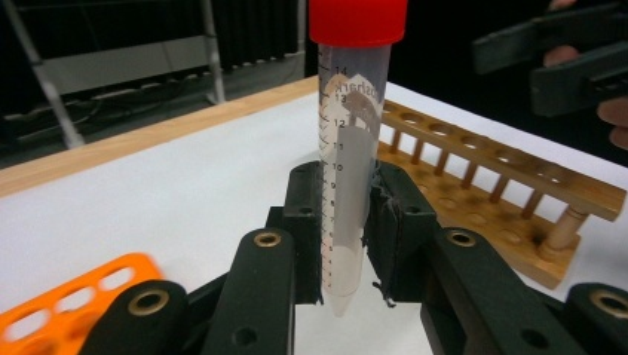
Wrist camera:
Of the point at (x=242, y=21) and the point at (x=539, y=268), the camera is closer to the point at (x=539, y=268).
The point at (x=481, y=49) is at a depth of 237 mm.
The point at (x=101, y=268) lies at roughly 204 mm from the camera.
